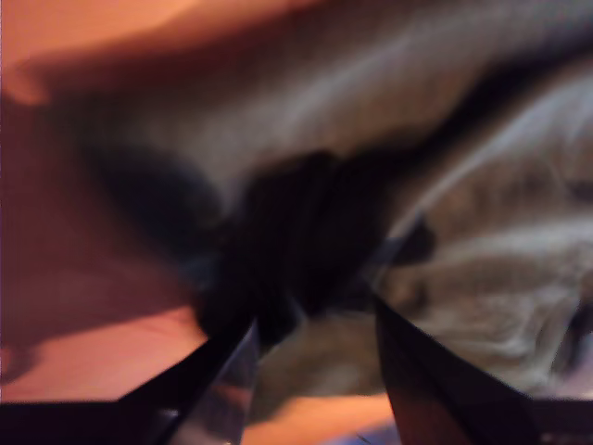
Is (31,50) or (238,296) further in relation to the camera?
(238,296)

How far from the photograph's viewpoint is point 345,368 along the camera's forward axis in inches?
7.28

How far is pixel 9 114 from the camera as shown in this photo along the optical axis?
0.289 ft

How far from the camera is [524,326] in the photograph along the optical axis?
197 mm

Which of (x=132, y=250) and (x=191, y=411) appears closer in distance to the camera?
(x=191, y=411)

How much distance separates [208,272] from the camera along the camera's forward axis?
0.418 feet

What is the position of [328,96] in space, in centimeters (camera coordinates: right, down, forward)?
(0.5, -3.2, 10.1)

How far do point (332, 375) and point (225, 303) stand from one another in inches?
2.88

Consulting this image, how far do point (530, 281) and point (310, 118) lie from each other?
0.416ft

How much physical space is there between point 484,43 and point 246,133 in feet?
0.203

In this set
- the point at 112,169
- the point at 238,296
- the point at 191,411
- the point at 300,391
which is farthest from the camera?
the point at 300,391

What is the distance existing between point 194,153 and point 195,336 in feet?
0.236

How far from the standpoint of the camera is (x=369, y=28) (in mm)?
93

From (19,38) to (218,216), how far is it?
0.057 meters

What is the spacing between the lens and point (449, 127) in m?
0.116

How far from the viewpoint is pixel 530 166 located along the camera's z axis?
0.135 metres

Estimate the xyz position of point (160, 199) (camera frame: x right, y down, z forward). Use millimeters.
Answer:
(-37, -8, 108)

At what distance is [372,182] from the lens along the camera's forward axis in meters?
0.121

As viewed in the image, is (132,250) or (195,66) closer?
(195,66)

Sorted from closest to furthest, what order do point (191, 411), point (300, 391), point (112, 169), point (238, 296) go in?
point (191, 411) < point (112, 169) < point (238, 296) < point (300, 391)

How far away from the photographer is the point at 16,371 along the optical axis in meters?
0.136

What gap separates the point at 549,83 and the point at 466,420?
3.64 inches

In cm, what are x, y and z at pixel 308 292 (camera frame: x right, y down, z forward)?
(0.0, 2.1, 14.4)
